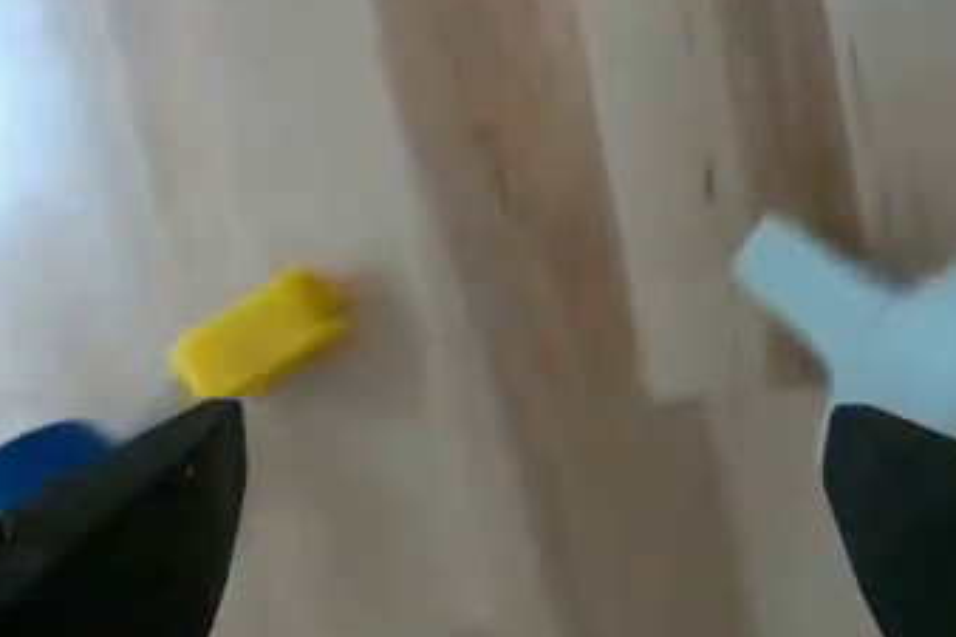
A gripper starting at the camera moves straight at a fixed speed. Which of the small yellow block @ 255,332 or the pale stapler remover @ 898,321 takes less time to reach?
The pale stapler remover
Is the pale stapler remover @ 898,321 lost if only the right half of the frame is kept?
No
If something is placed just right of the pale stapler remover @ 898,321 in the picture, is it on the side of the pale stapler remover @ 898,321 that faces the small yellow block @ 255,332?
No
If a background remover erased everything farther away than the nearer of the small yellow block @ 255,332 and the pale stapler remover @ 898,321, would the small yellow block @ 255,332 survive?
No
